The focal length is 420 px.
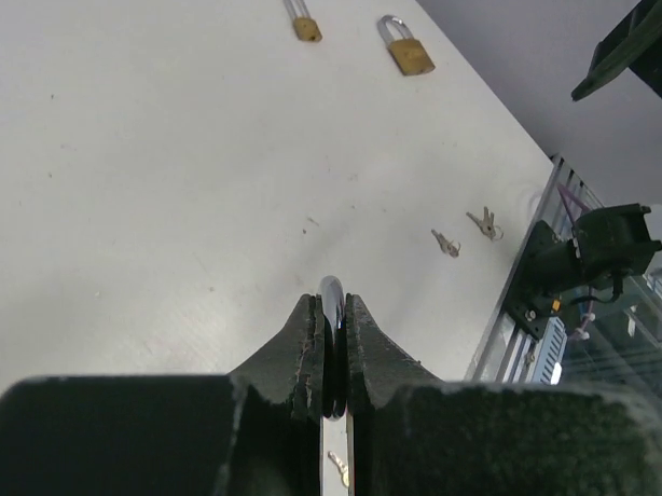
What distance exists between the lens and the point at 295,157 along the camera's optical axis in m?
0.442

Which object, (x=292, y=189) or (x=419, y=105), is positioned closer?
(x=292, y=189)

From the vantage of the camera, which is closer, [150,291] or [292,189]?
[150,291]

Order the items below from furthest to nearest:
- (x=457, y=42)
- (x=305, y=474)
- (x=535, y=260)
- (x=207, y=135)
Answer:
(x=457, y=42) → (x=535, y=260) → (x=207, y=135) → (x=305, y=474)

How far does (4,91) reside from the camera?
0.320m

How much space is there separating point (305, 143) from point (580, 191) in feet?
1.907

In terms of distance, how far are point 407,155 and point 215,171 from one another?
0.257m

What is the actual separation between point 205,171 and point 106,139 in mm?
82

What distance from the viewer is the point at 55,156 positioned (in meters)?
0.321

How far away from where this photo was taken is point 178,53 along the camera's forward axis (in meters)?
0.414

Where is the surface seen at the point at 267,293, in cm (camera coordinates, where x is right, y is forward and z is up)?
(-5.5, 36.8, -4.0)

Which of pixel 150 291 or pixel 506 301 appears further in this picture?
pixel 506 301

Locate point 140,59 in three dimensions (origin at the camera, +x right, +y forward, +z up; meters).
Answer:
(-0.175, 0.391, 0.174)

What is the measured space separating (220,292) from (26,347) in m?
0.133

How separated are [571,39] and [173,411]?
81.9 centimetres

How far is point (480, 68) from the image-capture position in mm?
758

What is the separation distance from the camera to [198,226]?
0.359 metres

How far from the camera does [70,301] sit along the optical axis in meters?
0.291

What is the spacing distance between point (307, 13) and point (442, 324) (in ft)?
1.366

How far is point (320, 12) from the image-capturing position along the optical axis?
1.825ft

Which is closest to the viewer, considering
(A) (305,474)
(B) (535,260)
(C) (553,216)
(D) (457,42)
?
(A) (305,474)

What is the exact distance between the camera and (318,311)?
121mm

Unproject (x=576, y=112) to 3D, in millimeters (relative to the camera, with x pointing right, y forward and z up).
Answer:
(426, 723, 235)
